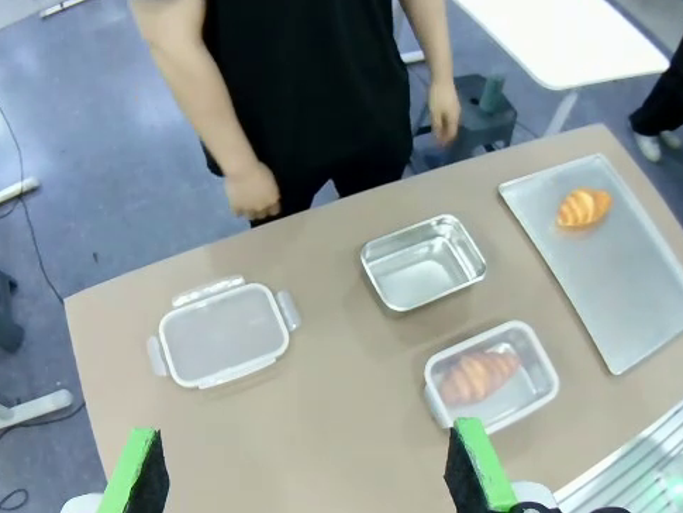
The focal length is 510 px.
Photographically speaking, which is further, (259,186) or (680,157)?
(680,157)

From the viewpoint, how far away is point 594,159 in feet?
3.308

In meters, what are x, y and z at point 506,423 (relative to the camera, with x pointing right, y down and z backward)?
(0.233, 0.229, -0.663)

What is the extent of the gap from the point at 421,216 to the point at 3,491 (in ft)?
5.310

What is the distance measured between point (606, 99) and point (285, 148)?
2362mm

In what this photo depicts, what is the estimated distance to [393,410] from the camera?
2.376 feet

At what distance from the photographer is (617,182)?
38.70 inches

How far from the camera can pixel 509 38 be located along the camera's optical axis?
3.970ft

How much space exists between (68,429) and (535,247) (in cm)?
152.5

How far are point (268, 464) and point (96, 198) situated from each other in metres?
1.633

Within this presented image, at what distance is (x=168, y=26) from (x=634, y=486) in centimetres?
110.1

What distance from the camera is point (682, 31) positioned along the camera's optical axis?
3079 mm

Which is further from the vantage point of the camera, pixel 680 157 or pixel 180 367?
pixel 680 157

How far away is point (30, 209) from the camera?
1886 millimetres

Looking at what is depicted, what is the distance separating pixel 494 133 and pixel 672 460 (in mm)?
1215

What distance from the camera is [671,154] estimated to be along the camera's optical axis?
2347 mm

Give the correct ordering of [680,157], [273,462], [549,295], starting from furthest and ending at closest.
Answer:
[680,157] → [549,295] → [273,462]

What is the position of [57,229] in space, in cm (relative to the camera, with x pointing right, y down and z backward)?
(-114.6, -12.8, -184.9)

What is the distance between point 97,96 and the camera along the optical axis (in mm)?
2204

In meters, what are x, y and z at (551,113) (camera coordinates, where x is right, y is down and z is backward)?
(1.050, -0.723, -2.351)

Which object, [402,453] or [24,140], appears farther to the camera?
[24,140]

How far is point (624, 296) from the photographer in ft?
2.791

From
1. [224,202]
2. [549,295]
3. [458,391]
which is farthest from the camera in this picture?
[224,202]
